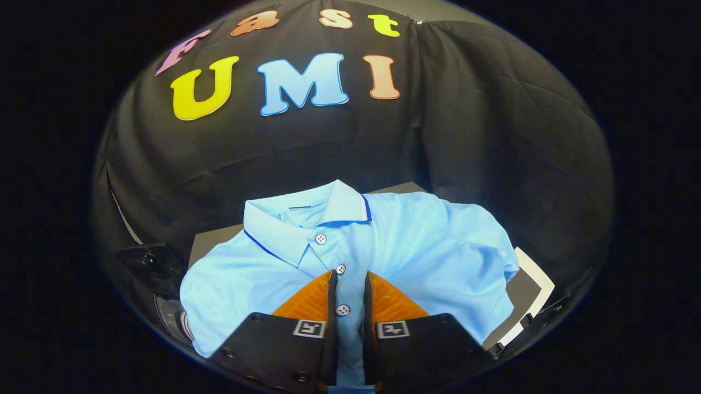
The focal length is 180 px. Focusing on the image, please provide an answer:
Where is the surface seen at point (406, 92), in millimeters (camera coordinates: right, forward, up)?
(257, 696, 641)

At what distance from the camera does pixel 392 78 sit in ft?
2.07

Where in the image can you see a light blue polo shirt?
(350, 258)

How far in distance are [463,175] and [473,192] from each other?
0.11 m

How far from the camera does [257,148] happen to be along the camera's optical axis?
1.976ft

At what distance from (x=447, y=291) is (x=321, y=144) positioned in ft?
2.39

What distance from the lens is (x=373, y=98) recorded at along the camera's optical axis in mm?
662

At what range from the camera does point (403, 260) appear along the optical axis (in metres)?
0.15

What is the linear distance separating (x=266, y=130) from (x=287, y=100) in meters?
0.16

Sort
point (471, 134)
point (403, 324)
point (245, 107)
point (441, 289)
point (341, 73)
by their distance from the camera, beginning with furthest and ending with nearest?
point (471, 134) > point (341, 73) > point (245, 107) > point (441, 289) > point (403, 324)

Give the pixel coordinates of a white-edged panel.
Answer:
[534,276]

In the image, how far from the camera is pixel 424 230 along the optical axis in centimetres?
16.7

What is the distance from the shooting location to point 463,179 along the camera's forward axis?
72.1 centimetres

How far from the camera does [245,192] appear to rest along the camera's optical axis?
668 millimetres

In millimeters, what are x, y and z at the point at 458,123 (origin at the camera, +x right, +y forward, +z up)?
(467, 629, 419)

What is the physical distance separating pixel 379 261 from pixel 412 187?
198 millimetres

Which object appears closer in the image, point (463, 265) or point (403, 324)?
point (403, 324)

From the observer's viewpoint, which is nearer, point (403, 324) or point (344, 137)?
point (403, 324)

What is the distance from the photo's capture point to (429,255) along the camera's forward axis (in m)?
0.14
